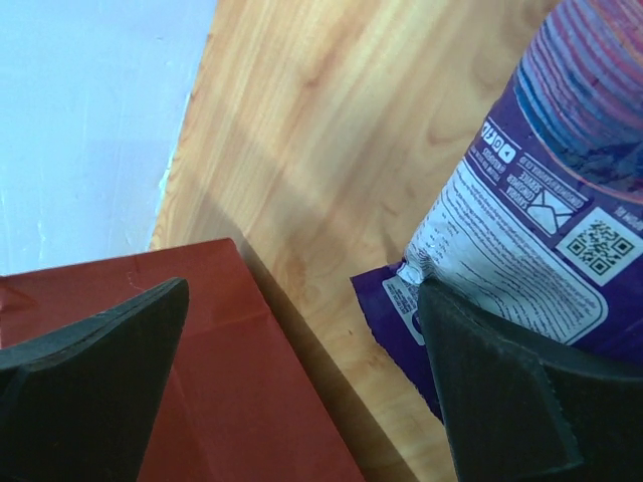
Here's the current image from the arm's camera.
less depth (the spot at (266, 409) vs the spot at (80, 256)): The spot at (266, 409)
camera range to the spot at (106, 375): 9 centimeters
the spot at (396, 304) distance to camera: 14 centimeters
measured distance the spot at (561, 33) to the spot at (230, 387): 17 centimeters
the spot at (230, 387) camera depth: 17 centimeters
the spot at (246, 349)/the spot at (561, 33) farther from lens: The spot at (246, 349)
